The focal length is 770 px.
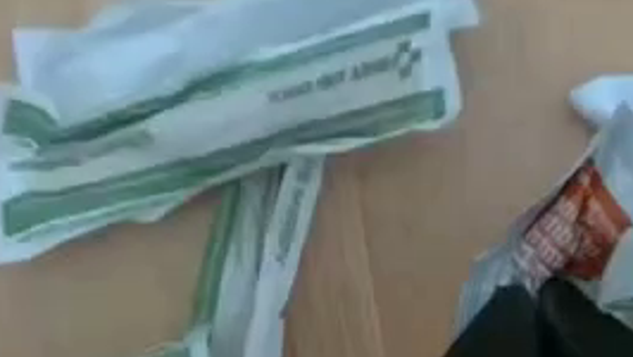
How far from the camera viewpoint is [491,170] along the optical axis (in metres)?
0.15

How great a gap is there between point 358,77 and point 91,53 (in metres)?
0.05

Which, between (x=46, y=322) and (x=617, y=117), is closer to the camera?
(x=617, y=117)

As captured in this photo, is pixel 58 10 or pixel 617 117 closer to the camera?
pixel 617 117

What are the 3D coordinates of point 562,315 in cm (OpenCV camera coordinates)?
(2.9, 1.6, 8.7)

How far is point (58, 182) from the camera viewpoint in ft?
0.48

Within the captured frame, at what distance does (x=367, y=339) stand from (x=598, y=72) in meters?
0.07

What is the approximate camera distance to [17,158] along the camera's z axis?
14.8cm

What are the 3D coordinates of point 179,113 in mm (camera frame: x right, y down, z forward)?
(-24, -12, 143)

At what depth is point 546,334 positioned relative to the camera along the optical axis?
84 mm

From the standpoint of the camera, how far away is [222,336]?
0.470 feet

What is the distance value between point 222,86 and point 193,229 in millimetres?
28

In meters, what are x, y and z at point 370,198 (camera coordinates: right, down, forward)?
(0.011, 0.004, 0.149)

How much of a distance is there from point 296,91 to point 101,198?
40mm

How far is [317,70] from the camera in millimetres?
137

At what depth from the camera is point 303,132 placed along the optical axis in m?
0.14

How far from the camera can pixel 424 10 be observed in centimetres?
13.6

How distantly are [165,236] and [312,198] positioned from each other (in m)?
0.03

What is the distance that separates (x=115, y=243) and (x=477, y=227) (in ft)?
0.22

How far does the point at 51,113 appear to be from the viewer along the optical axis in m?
0.15
